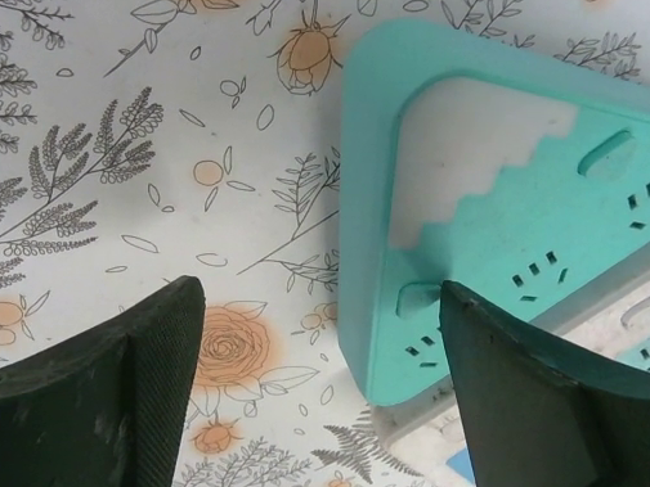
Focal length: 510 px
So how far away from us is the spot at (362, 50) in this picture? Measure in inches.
~5.4 in
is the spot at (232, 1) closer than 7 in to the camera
yep
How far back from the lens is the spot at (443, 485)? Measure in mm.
~234 mm
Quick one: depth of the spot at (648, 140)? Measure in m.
~0.139 m
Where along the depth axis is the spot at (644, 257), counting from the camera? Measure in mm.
~179 mm
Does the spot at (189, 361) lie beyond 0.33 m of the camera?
nope
